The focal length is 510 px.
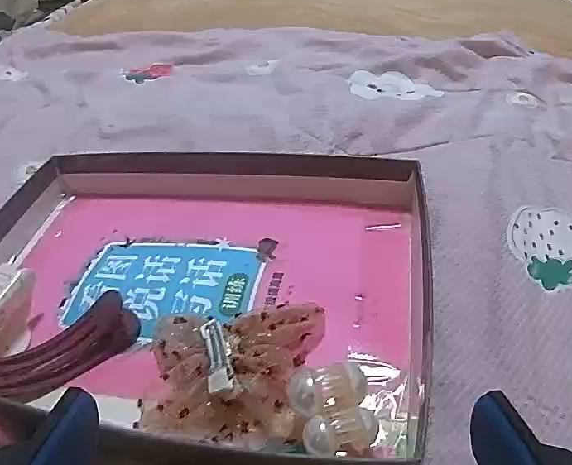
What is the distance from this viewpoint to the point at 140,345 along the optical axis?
0.931 feet

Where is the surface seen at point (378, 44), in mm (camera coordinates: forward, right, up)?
(583, 112, 230)

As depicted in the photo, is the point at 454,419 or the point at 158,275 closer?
the point at 454,419

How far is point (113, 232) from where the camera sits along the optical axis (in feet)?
1.23

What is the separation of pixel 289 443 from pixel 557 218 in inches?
9.35

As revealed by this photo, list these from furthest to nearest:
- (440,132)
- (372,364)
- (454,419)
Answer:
(440,132) → (372,364) → (454,419)

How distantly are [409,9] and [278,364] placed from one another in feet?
2.45

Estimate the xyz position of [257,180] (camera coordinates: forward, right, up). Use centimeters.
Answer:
(38.3, -2.2, 3.9)

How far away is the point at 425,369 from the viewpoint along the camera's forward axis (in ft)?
0.71

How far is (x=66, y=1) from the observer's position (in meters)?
1.90

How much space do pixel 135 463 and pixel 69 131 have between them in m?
0.38

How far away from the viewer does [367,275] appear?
0.32 m

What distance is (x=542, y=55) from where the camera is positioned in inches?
23.50

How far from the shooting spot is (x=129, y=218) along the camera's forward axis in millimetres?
385

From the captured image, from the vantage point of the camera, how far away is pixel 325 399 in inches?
8.50

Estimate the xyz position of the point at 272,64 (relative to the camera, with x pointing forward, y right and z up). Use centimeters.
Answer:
(55.5, -1.5, 19.0)

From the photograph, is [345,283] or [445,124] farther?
[445,124]

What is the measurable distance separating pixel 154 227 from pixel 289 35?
14.43 inches

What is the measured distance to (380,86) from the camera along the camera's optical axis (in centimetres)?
50.2

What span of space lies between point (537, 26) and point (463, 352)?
0.71m

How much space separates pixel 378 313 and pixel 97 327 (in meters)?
0.16

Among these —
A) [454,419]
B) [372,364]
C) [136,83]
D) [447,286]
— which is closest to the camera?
[454,419]

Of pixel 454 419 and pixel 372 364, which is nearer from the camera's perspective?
pixel 454 419
